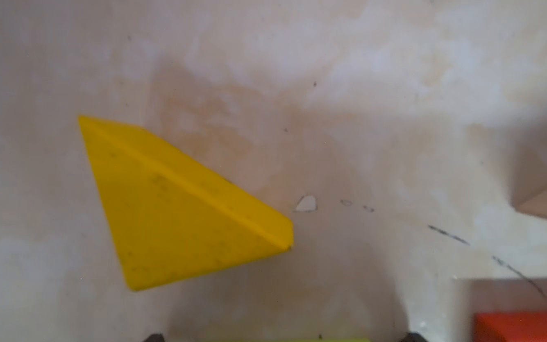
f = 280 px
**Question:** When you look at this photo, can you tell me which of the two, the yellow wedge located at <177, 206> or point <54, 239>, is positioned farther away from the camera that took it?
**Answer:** Point <54, 239>.

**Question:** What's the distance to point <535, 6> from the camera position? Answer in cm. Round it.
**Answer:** Roughly 8 cm.

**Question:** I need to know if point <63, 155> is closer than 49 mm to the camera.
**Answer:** No.

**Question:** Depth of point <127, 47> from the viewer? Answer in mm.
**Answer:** Roughly 93 mm.

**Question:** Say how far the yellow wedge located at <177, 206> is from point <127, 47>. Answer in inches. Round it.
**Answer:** Roughly 2 in.

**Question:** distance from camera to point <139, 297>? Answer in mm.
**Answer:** Roughly 97 mm.

